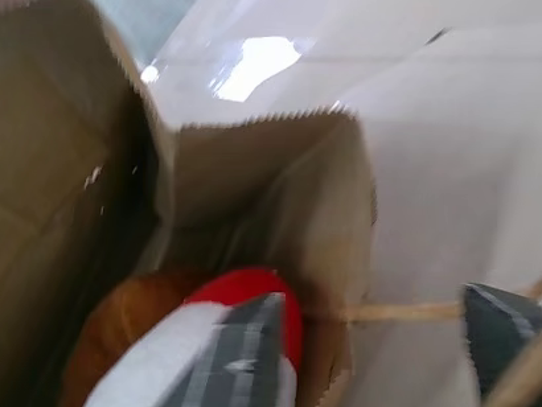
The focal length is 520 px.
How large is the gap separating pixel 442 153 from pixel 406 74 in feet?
0.221

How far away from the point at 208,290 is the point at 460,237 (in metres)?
0.082

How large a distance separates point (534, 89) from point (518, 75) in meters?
0.011

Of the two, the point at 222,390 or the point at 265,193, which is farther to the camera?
the point at 265,193

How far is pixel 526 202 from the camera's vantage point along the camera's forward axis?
154mm

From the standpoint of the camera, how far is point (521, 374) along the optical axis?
0.219ft

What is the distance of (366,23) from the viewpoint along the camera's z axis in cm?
30.2

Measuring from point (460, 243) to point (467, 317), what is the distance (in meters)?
0.071

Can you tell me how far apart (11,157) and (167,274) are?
2.26 inches

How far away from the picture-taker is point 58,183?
0.177 m

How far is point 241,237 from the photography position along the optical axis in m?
0.198

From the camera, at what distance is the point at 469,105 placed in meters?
0.200

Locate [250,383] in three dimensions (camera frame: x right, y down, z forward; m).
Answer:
(-0.003, 0.024, 0.068)

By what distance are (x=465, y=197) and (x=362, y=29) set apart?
16.1 cm

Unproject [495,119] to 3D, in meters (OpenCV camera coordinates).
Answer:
(0.082, -0.031, 0.186)

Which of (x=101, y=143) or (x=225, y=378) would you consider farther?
(x=101, y=143)

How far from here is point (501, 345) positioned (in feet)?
0.252

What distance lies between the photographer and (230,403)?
0.215 ft

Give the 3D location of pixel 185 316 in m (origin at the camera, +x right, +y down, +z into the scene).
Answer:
(-0.021, 0.028, 0.131)

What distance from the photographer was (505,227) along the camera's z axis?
0.153 meters

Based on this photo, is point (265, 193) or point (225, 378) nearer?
point (225, 378)
